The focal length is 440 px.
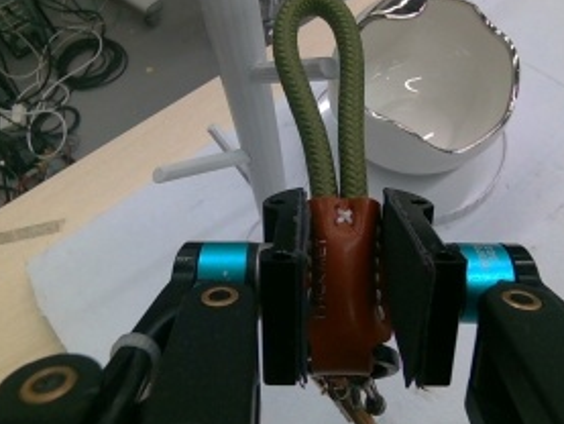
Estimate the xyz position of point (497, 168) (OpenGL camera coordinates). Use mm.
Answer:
(172, 35, -343)

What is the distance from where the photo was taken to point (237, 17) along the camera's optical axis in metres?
0.15

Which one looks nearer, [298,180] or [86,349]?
[86,349]

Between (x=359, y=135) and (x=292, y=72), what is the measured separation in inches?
0.89

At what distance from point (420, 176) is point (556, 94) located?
168 mm

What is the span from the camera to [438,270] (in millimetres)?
73

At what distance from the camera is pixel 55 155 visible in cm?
122.5

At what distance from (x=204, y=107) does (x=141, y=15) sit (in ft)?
4.15

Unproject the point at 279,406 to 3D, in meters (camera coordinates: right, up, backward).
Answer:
(-0.001, -0.126, -0.287)

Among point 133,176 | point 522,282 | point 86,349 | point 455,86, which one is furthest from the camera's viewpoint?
point 133,176

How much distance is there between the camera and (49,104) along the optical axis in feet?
4.33

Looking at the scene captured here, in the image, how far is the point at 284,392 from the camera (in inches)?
11.46

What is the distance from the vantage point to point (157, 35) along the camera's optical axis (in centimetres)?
145.7

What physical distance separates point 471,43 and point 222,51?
24.2 centimetres

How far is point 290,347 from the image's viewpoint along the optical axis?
0.08 m

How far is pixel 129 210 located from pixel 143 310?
0.09 metres

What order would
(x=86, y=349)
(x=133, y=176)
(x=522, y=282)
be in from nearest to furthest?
(x=522, y=282) → (x=86, y=349) → (x=133, y=176)

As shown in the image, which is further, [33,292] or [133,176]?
[133,176]

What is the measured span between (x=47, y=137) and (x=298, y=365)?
1.36m

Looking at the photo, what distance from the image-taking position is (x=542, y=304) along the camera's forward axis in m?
0.07

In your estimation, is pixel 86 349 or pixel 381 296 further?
pixel 86 349

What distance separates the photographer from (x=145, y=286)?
0.34 m

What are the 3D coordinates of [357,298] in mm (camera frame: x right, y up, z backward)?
(16, -18, -94)
